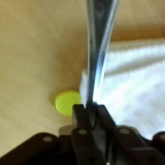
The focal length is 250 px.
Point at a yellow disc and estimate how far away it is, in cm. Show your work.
Pixel: (66, 102)
Endpoints: (54, 103), (80, 103)
Size in pixels = 80 - 54 = 26 px
Real size ≈ 2.7 cm
Depth = focal length · real size / size in pixels = 250 · 2.7 / 26 = 26.0 cm
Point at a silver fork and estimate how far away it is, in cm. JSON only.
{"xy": [104, 7], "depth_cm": 12.3}
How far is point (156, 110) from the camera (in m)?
0.232
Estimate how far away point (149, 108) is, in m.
0.233
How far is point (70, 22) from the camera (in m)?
0.202
